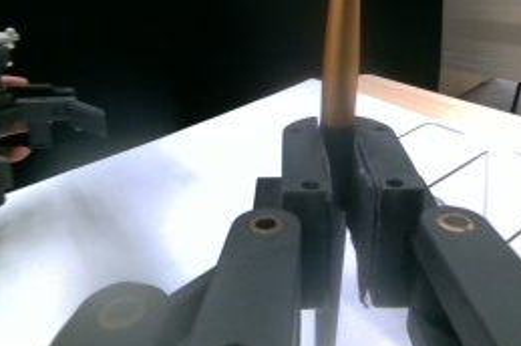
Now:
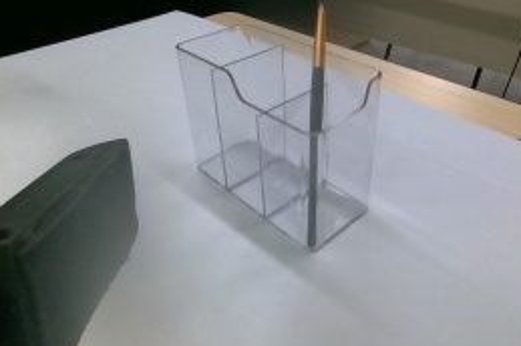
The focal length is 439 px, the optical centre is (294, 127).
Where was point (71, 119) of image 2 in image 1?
[224, 211]
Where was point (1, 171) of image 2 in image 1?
[163, 276]
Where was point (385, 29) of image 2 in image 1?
[516, 68]
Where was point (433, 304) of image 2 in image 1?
out of view
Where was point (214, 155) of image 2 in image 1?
hidden
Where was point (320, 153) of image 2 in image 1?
out of view
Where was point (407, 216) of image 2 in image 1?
out of view
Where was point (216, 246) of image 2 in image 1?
out of view
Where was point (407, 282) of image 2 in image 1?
out of view
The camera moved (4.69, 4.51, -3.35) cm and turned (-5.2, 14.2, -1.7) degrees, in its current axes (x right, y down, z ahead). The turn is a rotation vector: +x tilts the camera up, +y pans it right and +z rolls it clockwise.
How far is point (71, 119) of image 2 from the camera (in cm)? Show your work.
Same point in image 1: (224, 211)
Lens distortion: small
Corrected for the turn = (224, 211) rotated by (5.2, -14.2, 1.7) degrees = (105, 171)
Disparity in y = 171 - 119 = 52 px
Pixels from centre = 171 - 127 = 44 px
Depth = (focal length × move down - pixels from centre × move ahead) / disparity = (439 × 4.51 - 44 × (-3.35)) / 52 = (1979.89 - (-147.4)) / 52 = 2127.29 / 52 = 40.9 cm
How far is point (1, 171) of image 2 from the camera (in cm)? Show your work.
Same point in image 1: (163, 276)
Lens distortion: small
Corrected for the turn = (163, 276) rotated by (5.2, -14.2, 1.7) degrees = (34, 241)
Disparity in y = 241 - 171 = 70 px
Pixels from centre = 241 - 127 = 114 px
Depth = (focal length × move down - pixels from centre × move ahead) / disparity = (439 × 4.51 - 114 × (-3.35)) / 70 = (1979.89 - (-381.9)) / 70 = 2361.79 / 70 = 33.7 cm
